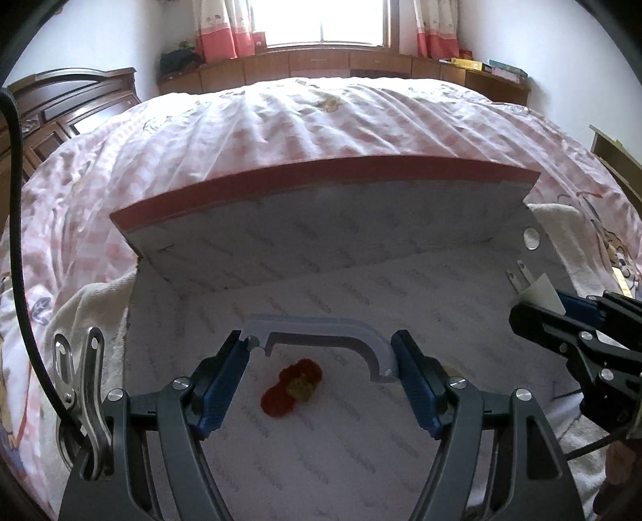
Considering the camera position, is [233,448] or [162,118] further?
[162,118]

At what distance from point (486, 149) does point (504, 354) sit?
0.30 m

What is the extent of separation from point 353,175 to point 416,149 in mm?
220

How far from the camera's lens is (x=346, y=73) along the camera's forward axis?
1.61 meters

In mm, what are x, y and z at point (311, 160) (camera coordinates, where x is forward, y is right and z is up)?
(101, -4, 48)

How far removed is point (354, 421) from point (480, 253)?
16.8 centimetres

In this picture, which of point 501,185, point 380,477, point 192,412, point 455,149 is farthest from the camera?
point 455,149

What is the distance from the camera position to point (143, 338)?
0.347 ft

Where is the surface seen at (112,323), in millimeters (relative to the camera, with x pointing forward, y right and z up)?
(152, -180, -46)

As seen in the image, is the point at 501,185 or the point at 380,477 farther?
the point at 501,185

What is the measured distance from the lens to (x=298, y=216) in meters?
0.13

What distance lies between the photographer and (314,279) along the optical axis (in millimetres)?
172

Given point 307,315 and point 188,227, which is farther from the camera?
point 307,315

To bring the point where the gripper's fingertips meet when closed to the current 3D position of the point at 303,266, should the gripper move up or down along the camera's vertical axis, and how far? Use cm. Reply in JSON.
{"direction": "up", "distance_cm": 3.7}

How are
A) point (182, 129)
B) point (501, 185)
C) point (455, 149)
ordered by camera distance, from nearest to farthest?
point (501, 185), point (455, 149), point (182, 129)

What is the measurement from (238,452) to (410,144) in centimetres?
35.7

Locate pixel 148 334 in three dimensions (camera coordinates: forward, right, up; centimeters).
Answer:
(11.2, -9.8, -3.7)

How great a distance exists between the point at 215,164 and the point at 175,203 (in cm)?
19.4

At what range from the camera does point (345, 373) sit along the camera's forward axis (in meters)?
0.14

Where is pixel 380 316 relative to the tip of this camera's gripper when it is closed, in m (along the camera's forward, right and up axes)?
(0.026, 0.038, 0.005)

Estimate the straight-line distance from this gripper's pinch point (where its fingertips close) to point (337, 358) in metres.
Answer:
0.02

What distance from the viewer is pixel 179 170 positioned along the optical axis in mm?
266

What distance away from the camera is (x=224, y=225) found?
11.8cm

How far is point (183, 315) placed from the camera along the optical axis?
156 millimetres

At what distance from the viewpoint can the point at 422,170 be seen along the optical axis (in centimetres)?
11.3

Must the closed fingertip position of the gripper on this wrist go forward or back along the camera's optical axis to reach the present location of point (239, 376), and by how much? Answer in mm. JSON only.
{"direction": "back", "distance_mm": 37}

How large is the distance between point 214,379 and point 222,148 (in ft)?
0.94
